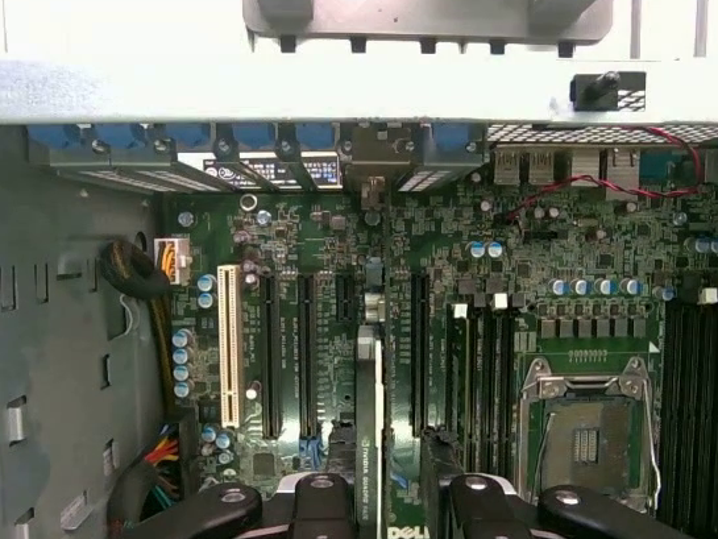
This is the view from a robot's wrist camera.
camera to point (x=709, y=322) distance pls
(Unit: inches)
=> 11.2 inches
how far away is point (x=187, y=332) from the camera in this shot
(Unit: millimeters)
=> 280 millimeters
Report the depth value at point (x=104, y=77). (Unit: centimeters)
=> 12.8 centimeters
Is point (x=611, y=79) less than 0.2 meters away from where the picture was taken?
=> Yes
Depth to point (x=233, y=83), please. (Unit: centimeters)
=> 12.9 centimeters
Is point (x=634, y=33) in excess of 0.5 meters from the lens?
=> No
